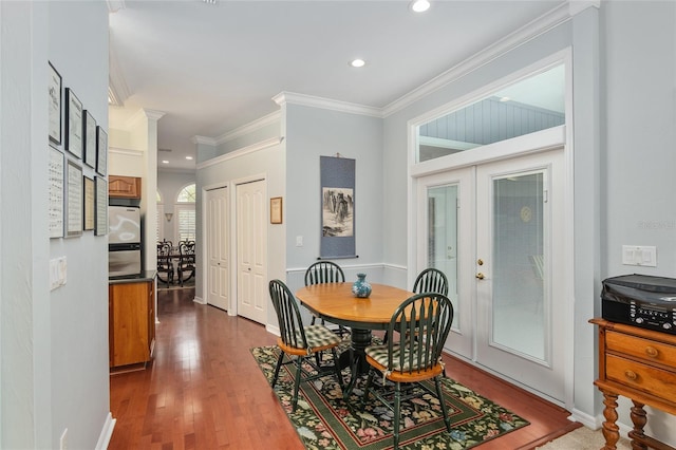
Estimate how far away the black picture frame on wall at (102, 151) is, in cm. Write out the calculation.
Edges: (102, 128), (101, 175)
Actual size ≈ 29.1 cm
Size in the image = √((102 - 101)² + (175 - 128)²) = 47 px
Focal length ≈ 340 px
Distance = focal length × actual size / size in the image = 340 × 29.1 / 47 = 210.5 cm
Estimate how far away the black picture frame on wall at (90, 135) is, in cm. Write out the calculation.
Edges: (90, 112), (90, 167)
Actual size ≈ 28.9 cm
Size in the image = 167 - 112 = 55 px
Distance = focal length × actual size / size in the image = 340 × 28.9 / 55 = 178.7 cm
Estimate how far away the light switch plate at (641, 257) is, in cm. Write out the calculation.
Edges: (621, 255), (657, 256)
Actual size ≈ 22.4 cm
Size in the image = √((657 - 621)² + (256 - 255)²) = 36 px
Distance = focal length × actual size / size in the image = 340 × 22.4 / 36 = 211.6 cm
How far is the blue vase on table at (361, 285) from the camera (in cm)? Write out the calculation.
Edges: (361, 273), (361, 298)
Actual size ≈ 22.1 cm
Size in the image = 298 - 273 = 25 px
Distance = focal length × actual size / size in the image = 340 × 22.1 / 25 = 300.6 cm
